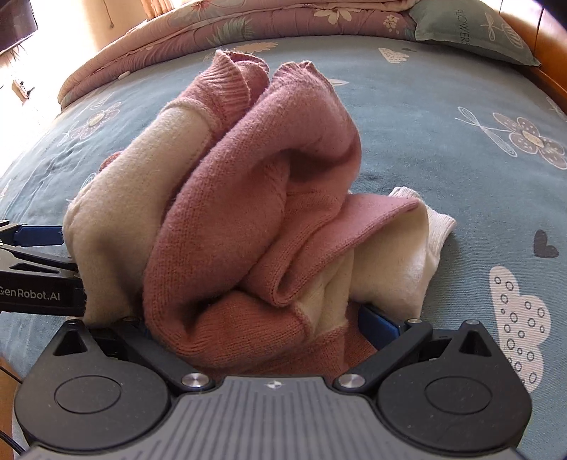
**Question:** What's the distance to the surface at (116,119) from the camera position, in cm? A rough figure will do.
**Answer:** 47 cm.

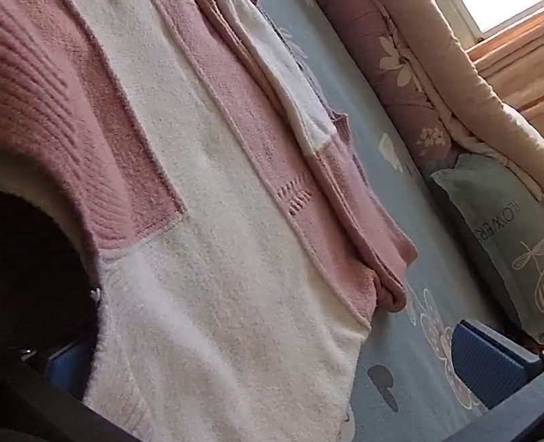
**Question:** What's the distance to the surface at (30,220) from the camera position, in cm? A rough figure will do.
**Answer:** 15 cm.

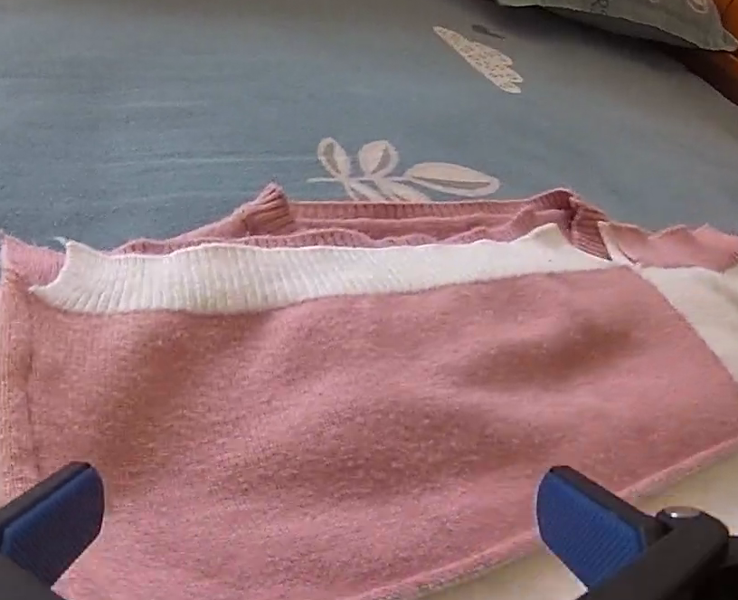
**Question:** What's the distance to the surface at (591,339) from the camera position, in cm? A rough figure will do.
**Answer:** 28 cm.

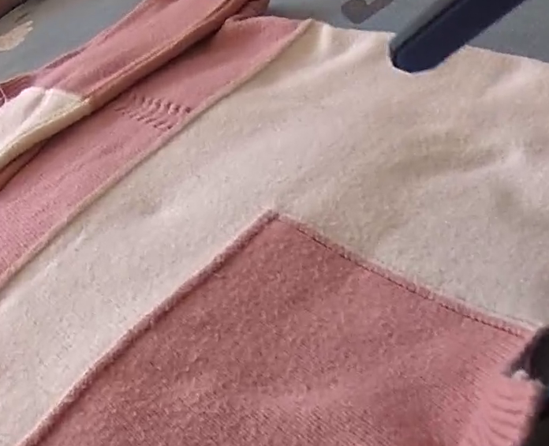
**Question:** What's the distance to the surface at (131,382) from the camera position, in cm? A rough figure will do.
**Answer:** 20 cm.

